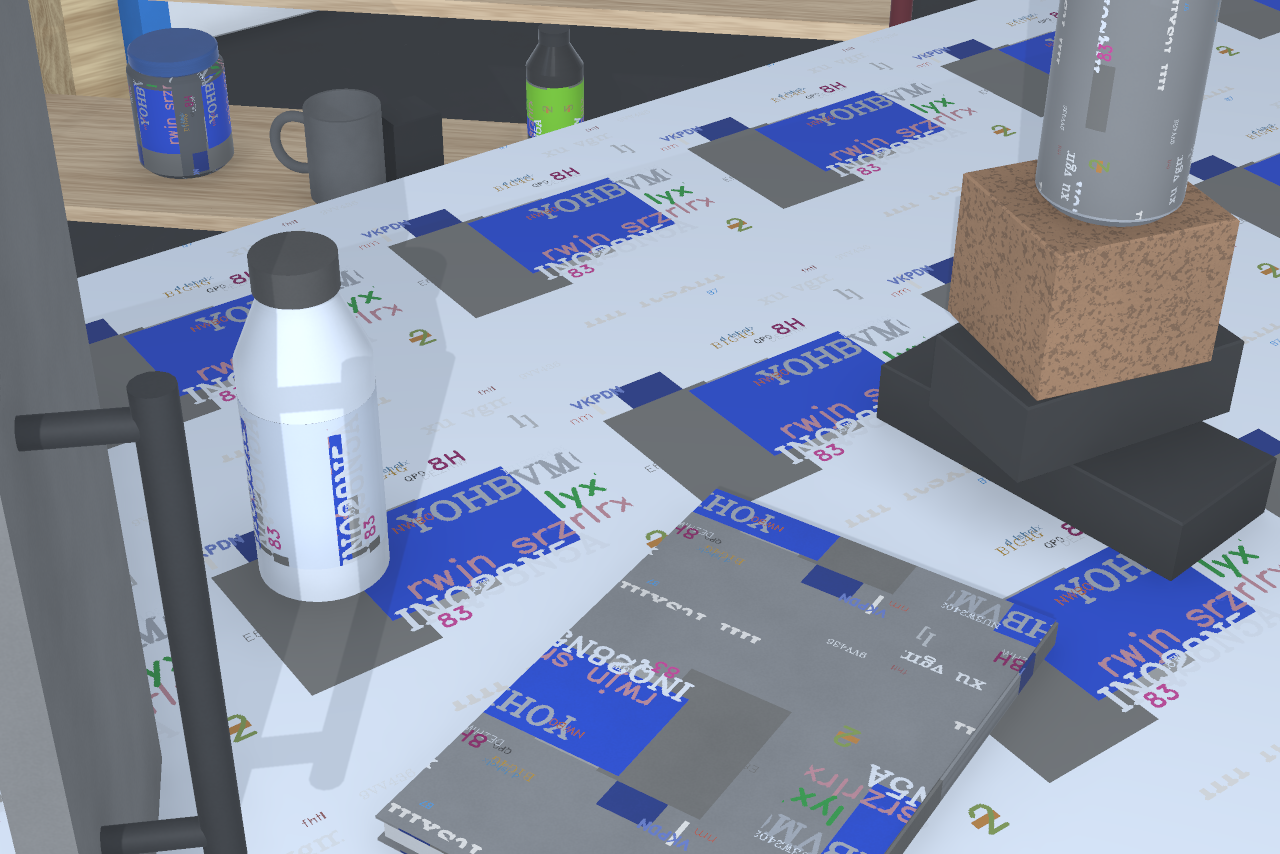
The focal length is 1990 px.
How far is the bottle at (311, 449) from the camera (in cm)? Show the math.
Actual size ≈ 13.6 cm
Edge pixels: (290, 231), (327, 600)
Apparent size = √((327 - 290)² + (600 - 231)²) = 371 px
Depth = focal length × actual size / apparent size = 1990 × 13.6 / 371 = 72.9 cm
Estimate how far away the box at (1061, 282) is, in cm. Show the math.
Actual size ≈ 9.8 cm
Edge pixels: (953, 267), (1221, 306)
Apparent size = √((1221 - 953)² + (306 - 267)²) = 271 px
Depth = focal length × actual size / apparent size = 1990 × 9.8 / 271 = 72.0 cm
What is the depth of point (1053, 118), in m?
0.69
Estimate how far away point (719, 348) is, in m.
0.86
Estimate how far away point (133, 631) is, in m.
0.60
